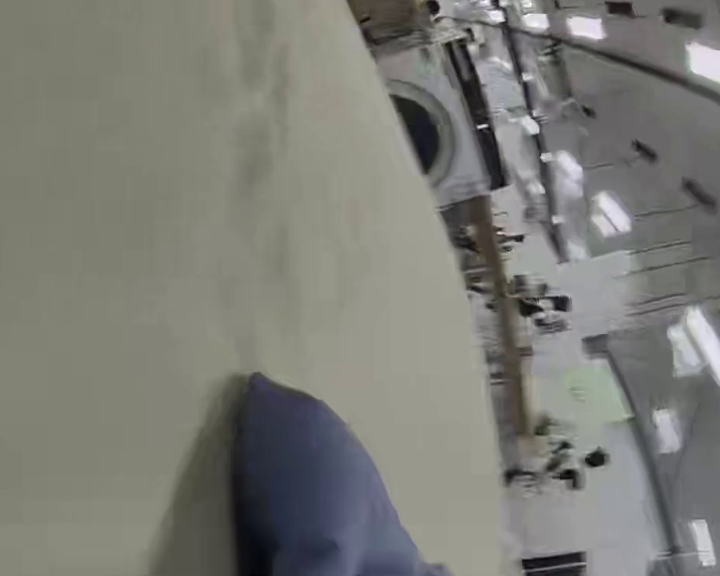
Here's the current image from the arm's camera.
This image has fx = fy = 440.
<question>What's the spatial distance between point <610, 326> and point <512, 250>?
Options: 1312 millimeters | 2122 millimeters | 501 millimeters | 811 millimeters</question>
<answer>2122 millimeters</answer>
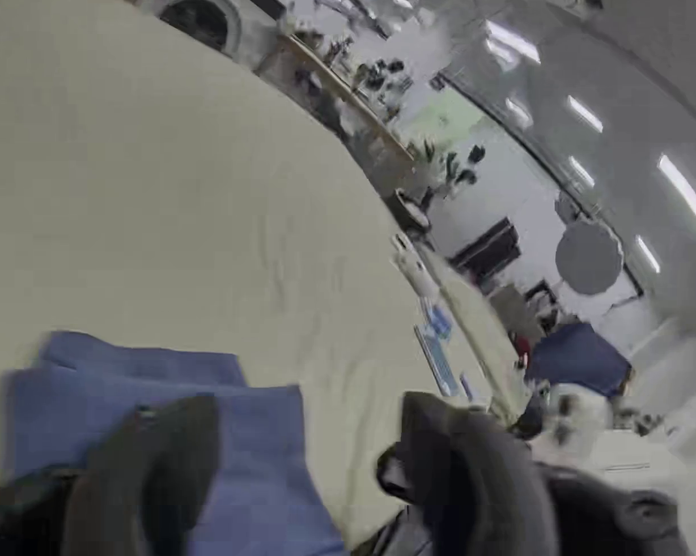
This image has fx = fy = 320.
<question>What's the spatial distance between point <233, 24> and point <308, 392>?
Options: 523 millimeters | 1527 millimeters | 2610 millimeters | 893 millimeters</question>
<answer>1527 millimeters</answer>
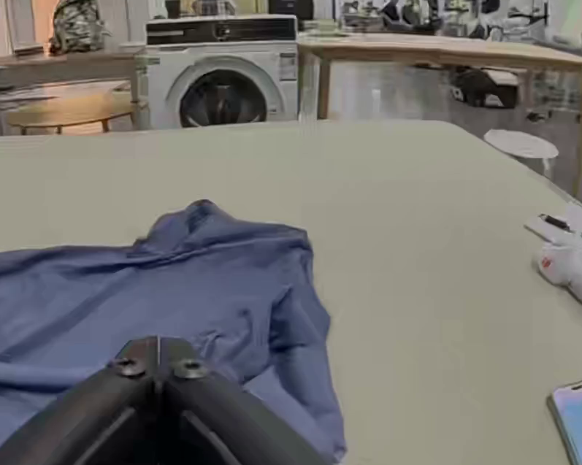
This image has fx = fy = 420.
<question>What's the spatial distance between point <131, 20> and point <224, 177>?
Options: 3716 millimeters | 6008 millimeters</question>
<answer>6008 millimeters</answer>
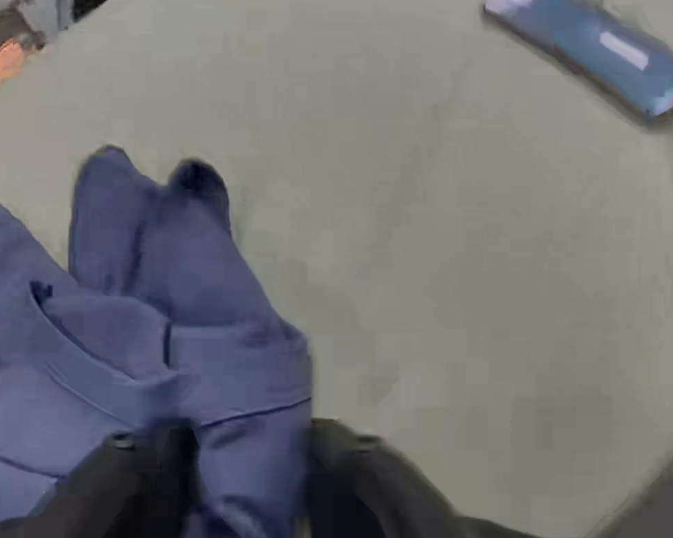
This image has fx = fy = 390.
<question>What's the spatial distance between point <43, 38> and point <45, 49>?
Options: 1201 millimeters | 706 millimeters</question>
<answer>706 millimeters</answer>
